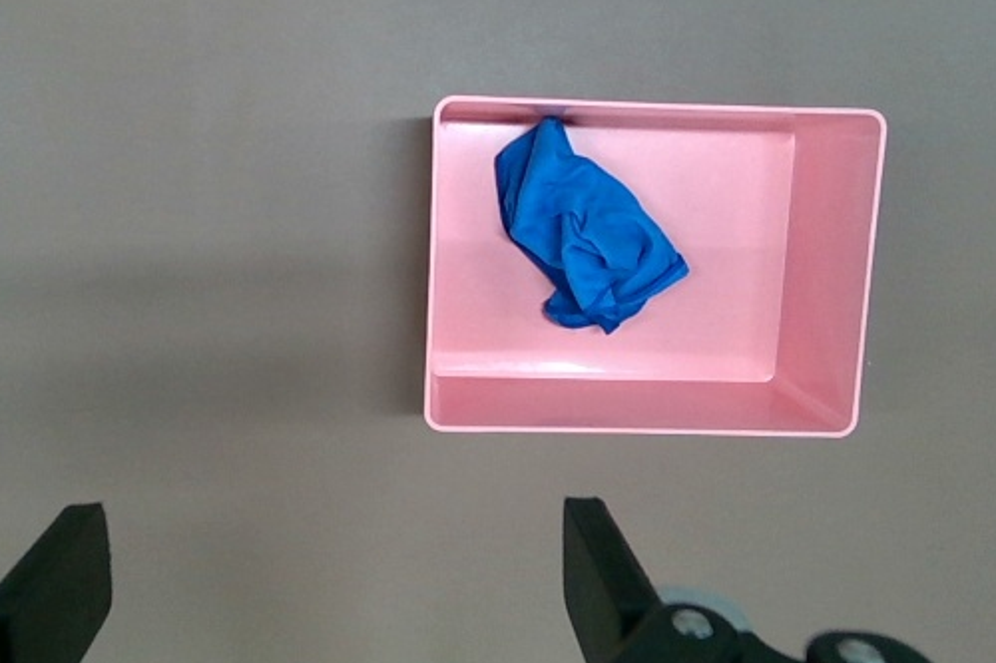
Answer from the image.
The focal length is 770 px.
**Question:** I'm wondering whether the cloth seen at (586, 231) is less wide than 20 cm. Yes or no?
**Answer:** yes

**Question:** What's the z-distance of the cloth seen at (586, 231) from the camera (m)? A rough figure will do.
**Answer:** around 0.60 m

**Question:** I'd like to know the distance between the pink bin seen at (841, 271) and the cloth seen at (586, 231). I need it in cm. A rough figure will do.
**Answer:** around 20 cm

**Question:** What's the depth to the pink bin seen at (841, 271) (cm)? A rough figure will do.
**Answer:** around 59 cm

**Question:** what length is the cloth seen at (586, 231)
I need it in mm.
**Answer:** around 171 mm

